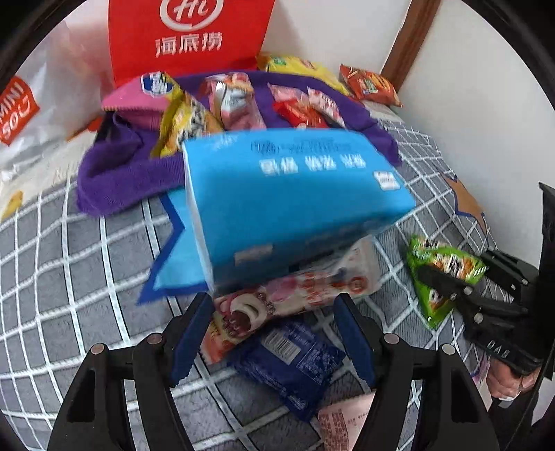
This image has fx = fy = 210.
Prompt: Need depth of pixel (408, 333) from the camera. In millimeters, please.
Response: 139

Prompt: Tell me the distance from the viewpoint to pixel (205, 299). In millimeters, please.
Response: 101

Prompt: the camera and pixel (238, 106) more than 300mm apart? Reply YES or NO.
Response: NO

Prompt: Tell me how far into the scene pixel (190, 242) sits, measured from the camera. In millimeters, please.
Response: 143

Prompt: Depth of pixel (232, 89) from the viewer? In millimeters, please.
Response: 143

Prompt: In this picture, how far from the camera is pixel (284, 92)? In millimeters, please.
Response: 239

